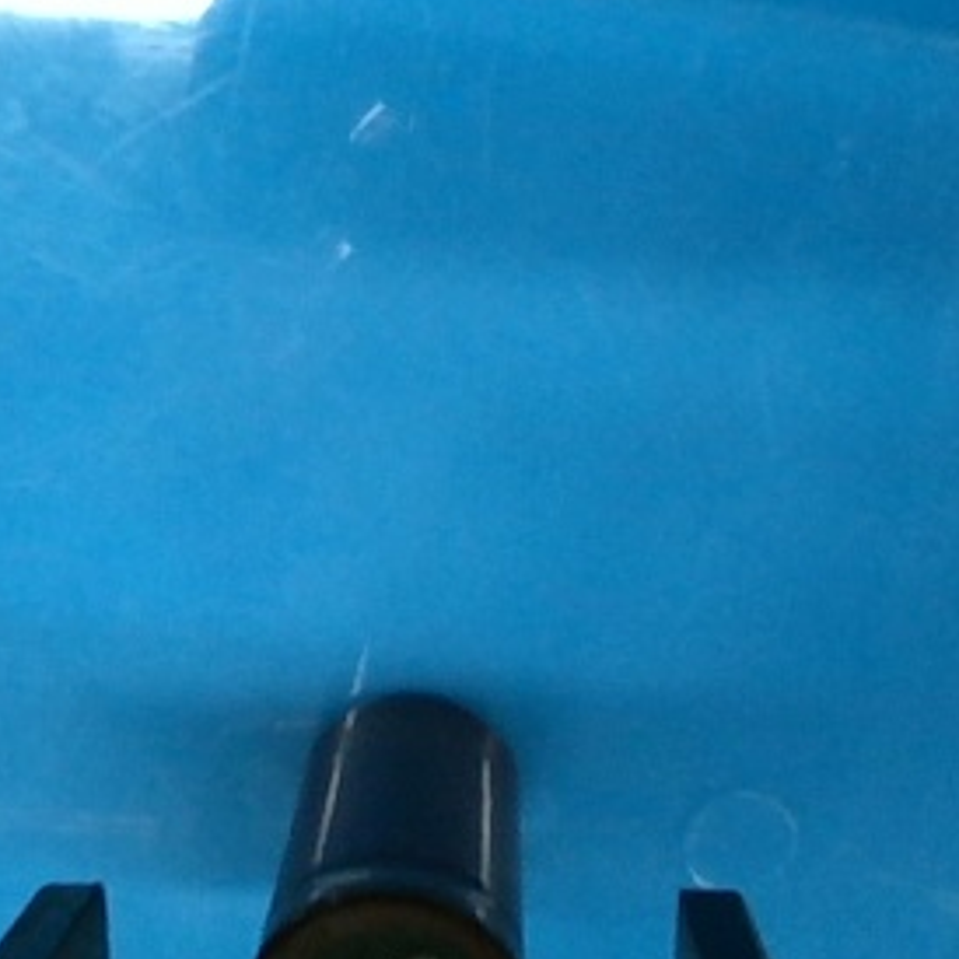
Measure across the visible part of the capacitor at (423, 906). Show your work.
True size ~ 2.8 cm
Endpoints: (271, 906), (519, 906)
Size in pixels = 519 - 271 = 248 px
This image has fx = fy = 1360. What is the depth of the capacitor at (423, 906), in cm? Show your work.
Depth = focal length * true size / size in pixels = 1360 * 2.8 / 248 = 15.4 cm
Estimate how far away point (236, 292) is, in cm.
16.7
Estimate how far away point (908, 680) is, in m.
0.183
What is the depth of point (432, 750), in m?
0.171
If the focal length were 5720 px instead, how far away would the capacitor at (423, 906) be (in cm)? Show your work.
Depth = focal length * true size / size in pixels = 5720 * 2.8 / 248 = 64.6 cm
